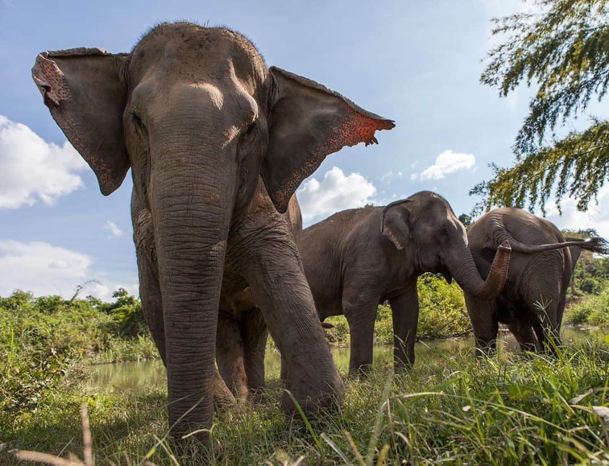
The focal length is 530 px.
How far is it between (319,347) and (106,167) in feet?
6.64

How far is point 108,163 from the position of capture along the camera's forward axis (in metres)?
3.88

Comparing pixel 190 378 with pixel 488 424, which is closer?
pixel 488 424

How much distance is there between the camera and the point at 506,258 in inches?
243

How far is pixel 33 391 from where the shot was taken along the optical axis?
224 inches

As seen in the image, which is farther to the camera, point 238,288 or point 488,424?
point 238,288

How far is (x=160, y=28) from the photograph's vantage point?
367 cm

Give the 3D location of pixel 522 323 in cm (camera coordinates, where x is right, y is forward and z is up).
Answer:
(305, 739, -127)

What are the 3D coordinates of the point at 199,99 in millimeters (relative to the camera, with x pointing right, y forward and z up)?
(-615, 3102, 785)

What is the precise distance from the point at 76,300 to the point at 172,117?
2480 cm

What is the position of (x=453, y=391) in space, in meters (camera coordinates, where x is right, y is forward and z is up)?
(0.75, 2.68, -0.81)

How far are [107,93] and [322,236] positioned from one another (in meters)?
5.84

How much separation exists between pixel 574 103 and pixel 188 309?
1301cm

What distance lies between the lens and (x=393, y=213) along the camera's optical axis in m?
8.02

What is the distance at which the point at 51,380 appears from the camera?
20.2ft

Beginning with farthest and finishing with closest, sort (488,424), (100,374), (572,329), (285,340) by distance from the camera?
(572,329) > (100,374) > (285,340) > (488,424)

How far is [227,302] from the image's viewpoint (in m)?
4.91

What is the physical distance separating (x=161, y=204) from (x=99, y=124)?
4.14 feet

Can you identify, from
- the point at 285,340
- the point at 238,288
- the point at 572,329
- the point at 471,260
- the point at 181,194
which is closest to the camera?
the point at 181,194

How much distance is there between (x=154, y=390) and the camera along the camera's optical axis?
24.8 feet

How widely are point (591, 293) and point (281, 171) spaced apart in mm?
43380

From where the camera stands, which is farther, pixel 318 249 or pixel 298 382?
pixel 318 249

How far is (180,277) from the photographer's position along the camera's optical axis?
3.01 meters
